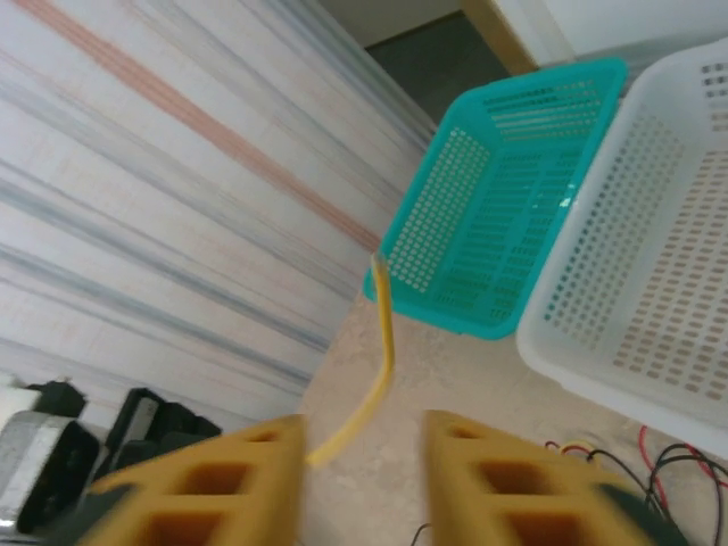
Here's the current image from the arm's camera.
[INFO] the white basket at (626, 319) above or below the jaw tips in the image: above
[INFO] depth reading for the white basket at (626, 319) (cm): 45.3
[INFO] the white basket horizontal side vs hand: right
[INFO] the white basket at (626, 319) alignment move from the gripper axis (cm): 26.5 right / 17.6 down
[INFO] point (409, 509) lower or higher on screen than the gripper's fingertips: lower
